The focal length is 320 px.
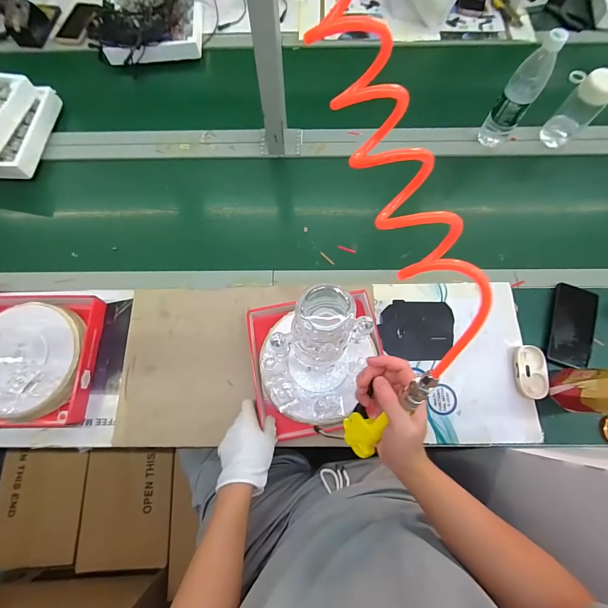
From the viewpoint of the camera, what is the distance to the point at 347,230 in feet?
2.286

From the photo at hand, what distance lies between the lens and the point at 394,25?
880 millimetres

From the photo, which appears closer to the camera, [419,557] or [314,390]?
[419,557]

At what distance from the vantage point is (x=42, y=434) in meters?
0.573

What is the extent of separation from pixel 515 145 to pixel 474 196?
15.7cm

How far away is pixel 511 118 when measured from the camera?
668 millimetres

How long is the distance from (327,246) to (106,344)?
0.498 metres

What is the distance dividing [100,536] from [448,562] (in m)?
0.961

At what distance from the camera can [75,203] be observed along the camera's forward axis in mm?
831

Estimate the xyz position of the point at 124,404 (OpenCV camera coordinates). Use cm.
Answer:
(-33.6, 18.8, 59.1)

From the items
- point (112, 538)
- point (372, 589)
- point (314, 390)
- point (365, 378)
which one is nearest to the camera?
point (372, 589)

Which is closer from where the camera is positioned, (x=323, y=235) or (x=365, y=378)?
(x=365, y=378)

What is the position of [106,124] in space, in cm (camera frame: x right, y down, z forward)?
(-55.2, -50.2, 88.5)

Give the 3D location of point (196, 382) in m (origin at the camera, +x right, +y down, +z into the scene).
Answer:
(-0.208, 0.151, 0.607)

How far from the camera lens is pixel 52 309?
0.585 m

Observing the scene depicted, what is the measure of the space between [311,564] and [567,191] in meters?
1.015

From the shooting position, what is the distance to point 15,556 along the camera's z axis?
838mm

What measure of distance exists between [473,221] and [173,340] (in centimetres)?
68.4

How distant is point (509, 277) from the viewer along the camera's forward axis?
66.6 cm

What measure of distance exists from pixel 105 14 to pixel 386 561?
50.90 inches

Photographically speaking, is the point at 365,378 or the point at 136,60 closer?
the point at 365,378

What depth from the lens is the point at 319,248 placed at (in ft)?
2.293

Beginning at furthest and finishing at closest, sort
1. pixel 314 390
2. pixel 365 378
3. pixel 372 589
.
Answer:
pixel 314 390 → pixel 365 378 → pixel 372 589
